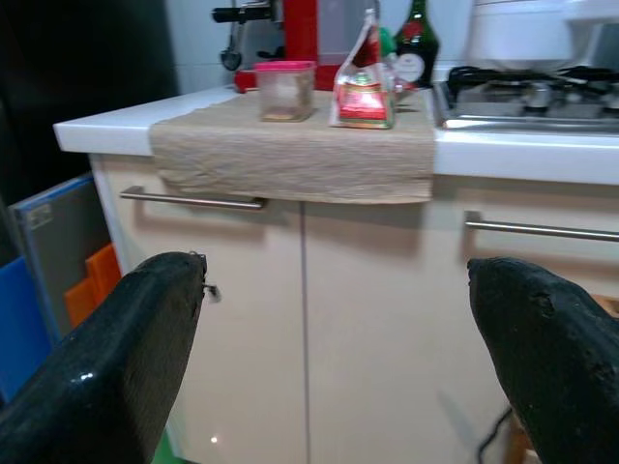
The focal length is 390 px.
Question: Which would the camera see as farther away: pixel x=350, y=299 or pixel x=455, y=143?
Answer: Pixel x=350, y=299

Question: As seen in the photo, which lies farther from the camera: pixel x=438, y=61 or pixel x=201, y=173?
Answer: Pixel x=438, y=61

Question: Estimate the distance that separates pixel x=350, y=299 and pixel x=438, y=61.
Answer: 0.625 m

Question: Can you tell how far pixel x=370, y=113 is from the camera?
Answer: 0.422 m

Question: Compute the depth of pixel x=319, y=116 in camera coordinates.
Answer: 0.499 m

